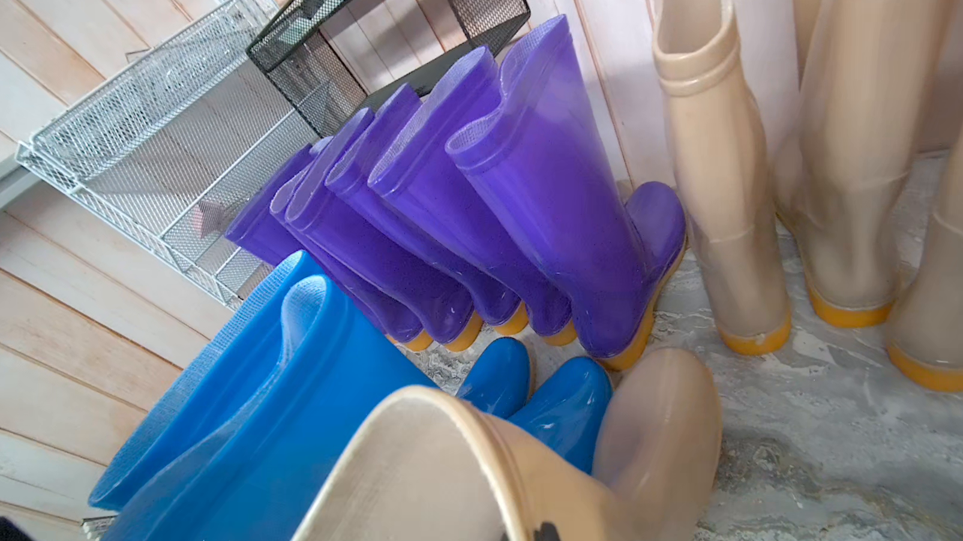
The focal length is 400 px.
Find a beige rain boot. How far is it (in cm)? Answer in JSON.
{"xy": [713, 113], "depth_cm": 19.4}
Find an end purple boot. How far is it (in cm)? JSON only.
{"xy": [528, 153], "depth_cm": 25.4}
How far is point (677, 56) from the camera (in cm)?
17.8
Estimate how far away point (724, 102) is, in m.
0.191
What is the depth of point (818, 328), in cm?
34.7
